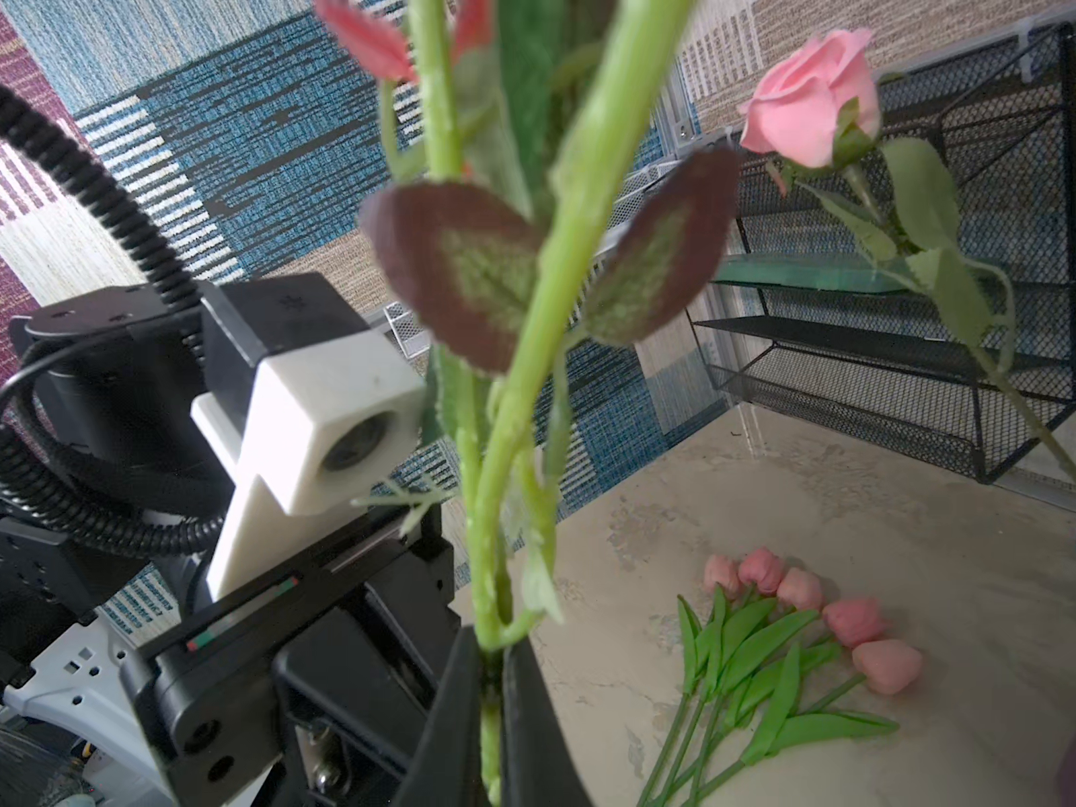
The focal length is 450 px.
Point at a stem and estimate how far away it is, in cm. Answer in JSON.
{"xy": [832, 696], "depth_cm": 37.6}
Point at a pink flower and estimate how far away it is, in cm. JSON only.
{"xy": [819, 79], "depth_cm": 20.4}
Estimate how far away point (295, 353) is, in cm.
10.5
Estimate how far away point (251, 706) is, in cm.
13.6
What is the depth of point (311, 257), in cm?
59.5
